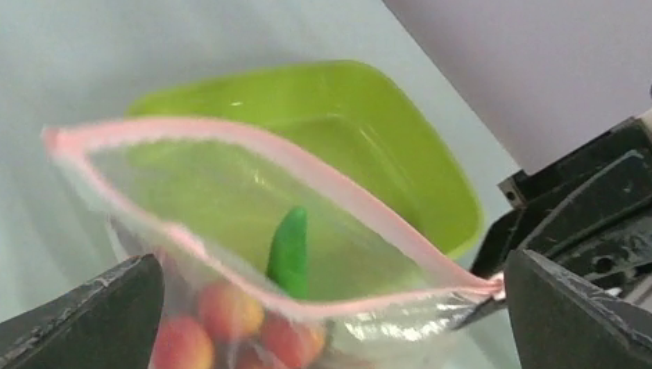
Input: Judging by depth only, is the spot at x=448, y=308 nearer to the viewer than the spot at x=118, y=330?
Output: no
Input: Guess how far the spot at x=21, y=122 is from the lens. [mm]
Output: Somewhere near 603 millimetres.
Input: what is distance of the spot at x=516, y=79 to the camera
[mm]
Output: Estimated at 913 millimetres.
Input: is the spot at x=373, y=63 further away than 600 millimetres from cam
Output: yes
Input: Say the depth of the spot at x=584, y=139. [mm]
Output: I'd estimate 856 millimetres.
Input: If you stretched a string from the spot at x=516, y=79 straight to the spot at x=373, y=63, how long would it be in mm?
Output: Looks like 226 millimetres.
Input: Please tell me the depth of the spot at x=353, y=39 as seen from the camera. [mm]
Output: About 891 millimetres from the camera.
